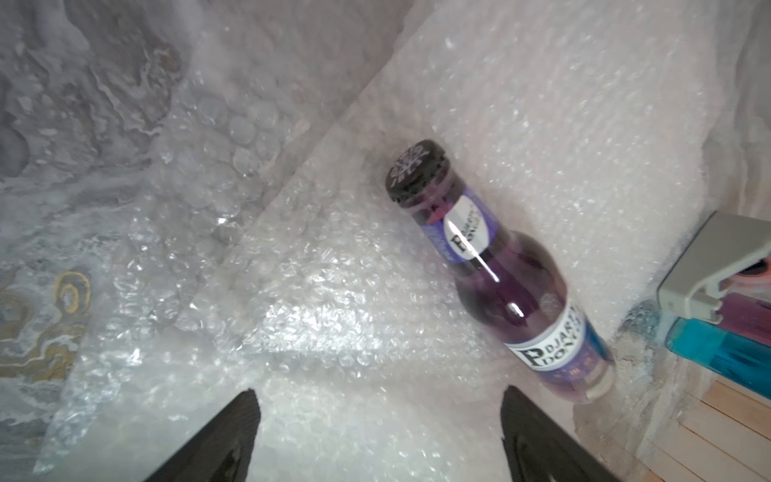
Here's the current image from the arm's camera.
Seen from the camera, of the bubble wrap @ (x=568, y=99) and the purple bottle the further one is the bubble wrap.
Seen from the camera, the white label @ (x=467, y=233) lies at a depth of 13 cm.
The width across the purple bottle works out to 5 cm.
